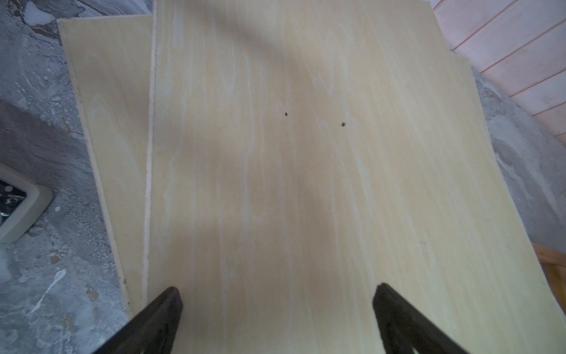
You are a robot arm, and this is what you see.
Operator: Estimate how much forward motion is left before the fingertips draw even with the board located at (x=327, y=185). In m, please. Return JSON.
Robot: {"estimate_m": 0.065}
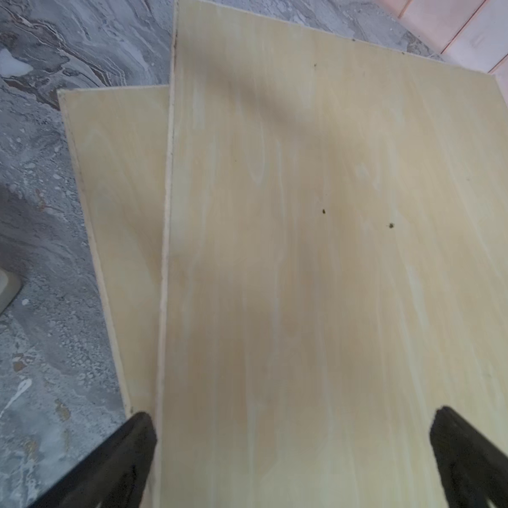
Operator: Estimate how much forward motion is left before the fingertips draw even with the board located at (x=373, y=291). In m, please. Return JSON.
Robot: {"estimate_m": 0.085}
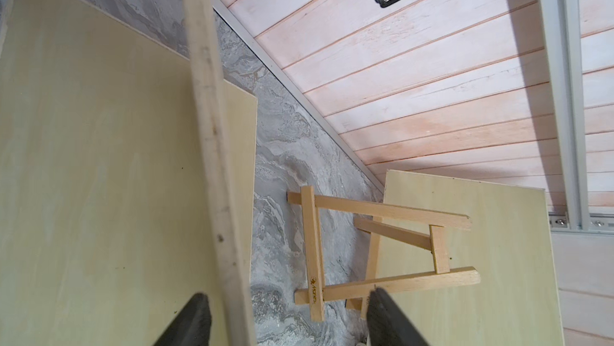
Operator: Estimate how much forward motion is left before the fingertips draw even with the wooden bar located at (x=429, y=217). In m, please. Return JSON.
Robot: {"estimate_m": 0.236}
